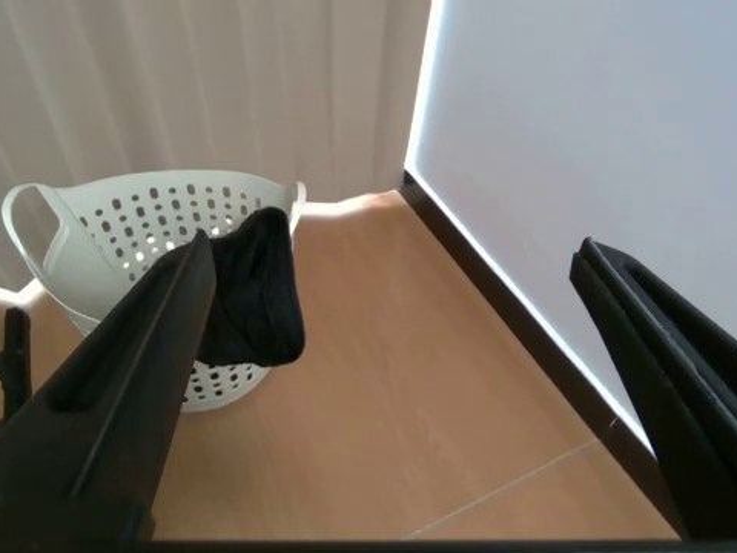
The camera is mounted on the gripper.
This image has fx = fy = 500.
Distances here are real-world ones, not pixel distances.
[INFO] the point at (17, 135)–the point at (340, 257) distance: 28.6 inches
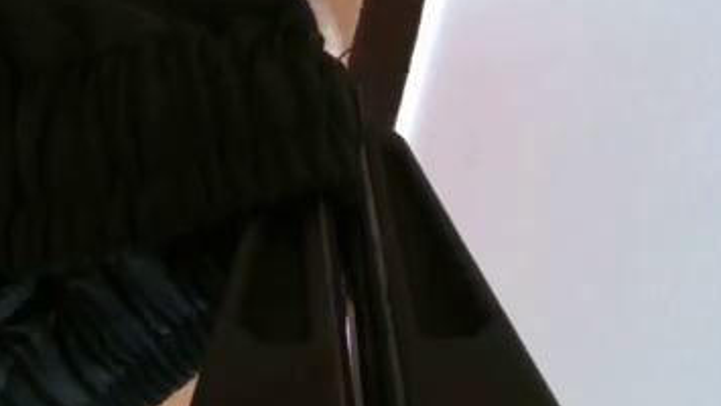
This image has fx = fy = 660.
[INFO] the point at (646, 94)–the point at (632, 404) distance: 10.3 inches
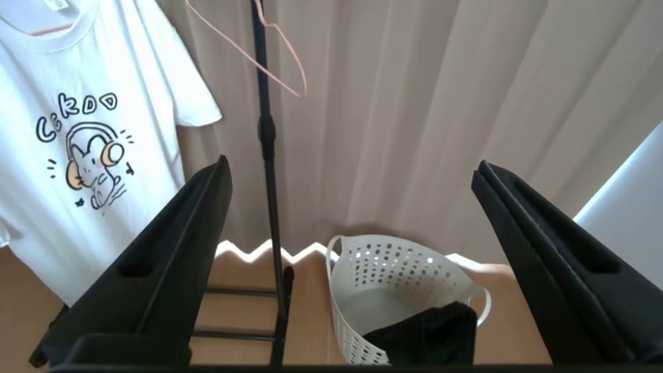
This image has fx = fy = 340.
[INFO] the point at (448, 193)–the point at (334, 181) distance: 15.1 inches
